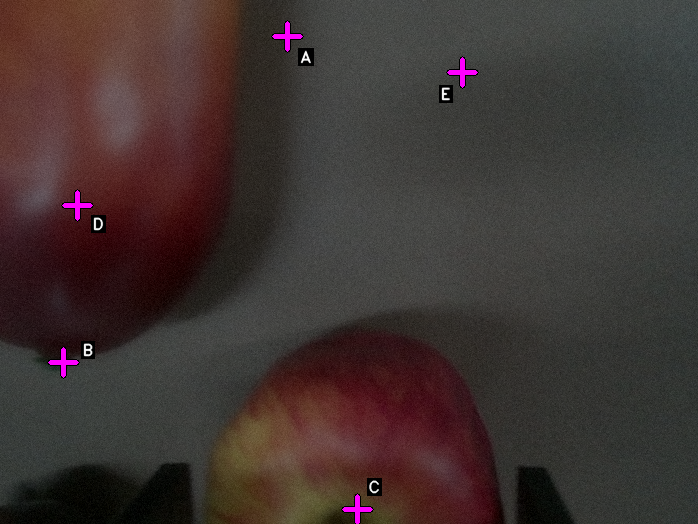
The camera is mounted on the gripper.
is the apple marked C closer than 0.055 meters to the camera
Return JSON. {"estimate": false}
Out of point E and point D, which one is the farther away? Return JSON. {"estimate": "point E"}
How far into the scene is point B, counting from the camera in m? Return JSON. {"estimate_m": 0.157}
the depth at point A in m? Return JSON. {"estimate_m": 0.170}
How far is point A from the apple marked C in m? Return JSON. {"estimate_m": 0.123}
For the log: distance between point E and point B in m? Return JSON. {"estimate_m": 0.128}
